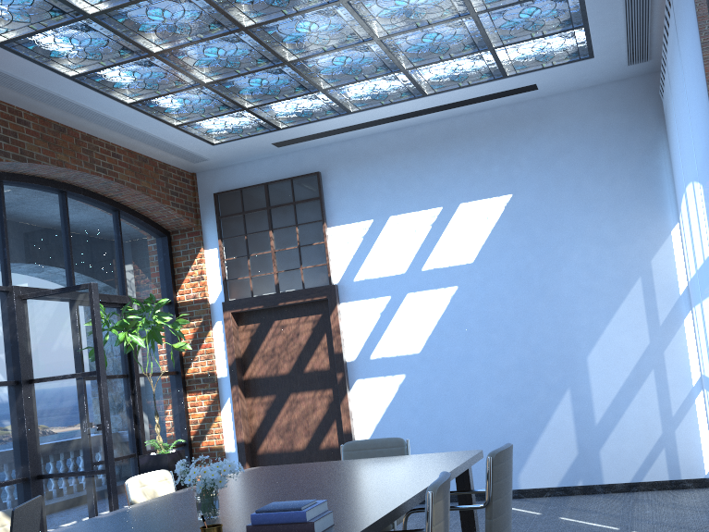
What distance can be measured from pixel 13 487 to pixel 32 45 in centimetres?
358

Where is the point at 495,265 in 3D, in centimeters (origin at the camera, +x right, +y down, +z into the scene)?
(144, -1, 847)

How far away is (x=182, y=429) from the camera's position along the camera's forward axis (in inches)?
368

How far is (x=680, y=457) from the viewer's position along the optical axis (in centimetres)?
772

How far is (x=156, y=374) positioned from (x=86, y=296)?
7.40ft

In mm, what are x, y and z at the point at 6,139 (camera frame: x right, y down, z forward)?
(-2872, -1043, 6815)

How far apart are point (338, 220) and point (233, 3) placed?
369 cm

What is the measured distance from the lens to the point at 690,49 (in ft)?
16.1

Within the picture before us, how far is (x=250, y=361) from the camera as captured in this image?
9353mm

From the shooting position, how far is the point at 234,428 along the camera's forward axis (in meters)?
9.28

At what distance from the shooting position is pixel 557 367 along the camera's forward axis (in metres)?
8.17

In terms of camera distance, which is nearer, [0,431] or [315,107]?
[0,431]

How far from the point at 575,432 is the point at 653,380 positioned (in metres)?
0.90

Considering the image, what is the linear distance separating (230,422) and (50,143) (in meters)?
3.72

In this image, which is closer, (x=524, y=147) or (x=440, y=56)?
(x=440, y=56)

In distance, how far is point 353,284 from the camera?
897 cm

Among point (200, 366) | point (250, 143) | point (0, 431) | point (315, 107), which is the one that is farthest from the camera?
point (200, 366)

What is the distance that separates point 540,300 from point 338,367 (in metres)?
2.25

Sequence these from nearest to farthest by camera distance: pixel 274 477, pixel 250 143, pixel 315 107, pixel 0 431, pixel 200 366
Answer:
1. pixel 274 477
2. pixel 0 431
3. pixel 315 107
4. pixel 250 143
5. pixel 200 366

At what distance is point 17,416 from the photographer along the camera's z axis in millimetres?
6966

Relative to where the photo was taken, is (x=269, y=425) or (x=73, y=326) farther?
(x=269, y=425)

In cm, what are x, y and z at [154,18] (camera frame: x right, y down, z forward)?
(-138, -170, 576)

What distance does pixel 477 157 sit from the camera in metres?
8.64
